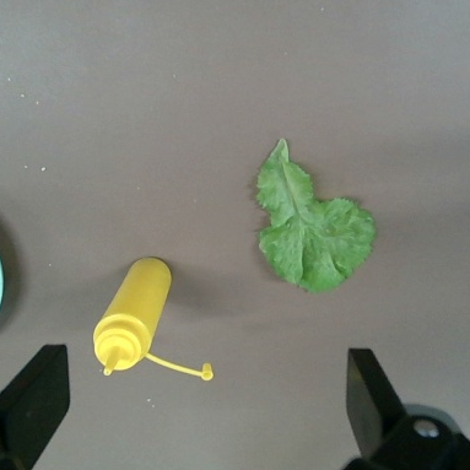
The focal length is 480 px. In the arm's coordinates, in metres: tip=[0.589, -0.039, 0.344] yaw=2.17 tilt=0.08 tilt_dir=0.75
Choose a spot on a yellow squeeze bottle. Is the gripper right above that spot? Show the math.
Yellow squeeze bottle: at (124, 331)
Spot straight below the gripper: (226, 179)
Offset right in the image ≈ -0.082 m
Offset up in the image ≈ -0.097 m
Image right, in the arm's axes = (cos(yaw), sin(yaw)) = (cos(2.17), sin(2.17)) = (-0.564, 0.826)
Image up, in the arm's axes = (-sin(yaw), cos(yaw)) = (-0.826, -0.564)
Move = offset right · image right + offset up · image up = -0.082 · (-0.564, 0.826) + (-0.097) · (-0.826, -0.564) = (0.126, -0.013) m
Target = tip + move = (0.589, -0.039) + (0.126, -0.013) = (0.715, -0.052) m
Length of the move = √(0.126² + (-0.013)²) = 0.127 m
Lined up (within 0.02 m)? 0.127 ≥ 0.02, so no
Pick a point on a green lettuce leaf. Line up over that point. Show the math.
Green lettuce leaf: at (315, 242)
Spot straight below the gripper: (226, 179)
Offset right in the image ≈ 0.094 m
Offset up in the image ≈ -0.068 m
Image right, in the arm's axes = (cos(yaw), sin(yaw)) = (cos(2.17), sin(2.17)) = (-0.564, 0.826)
Image up, in the arm's axes = (-sin(yaw), cos(yaw)) = (-0.826, -0.564)
Move = offset right · image right + offset up · image up = 0.094 · (-0.564, 0.826) + (-0.068) · (-0.826, -0.564) = (0.003, 0.116) m
Target = tip + move = (0.589, -0.039) + (0.003, 0.116) = (0.592, 0.077) m
Length of the move = √(0.003² + 0.116²) = 0.116 m
Lined up already (within 0.02 m)? 0.116 ≥ 0.02, so no
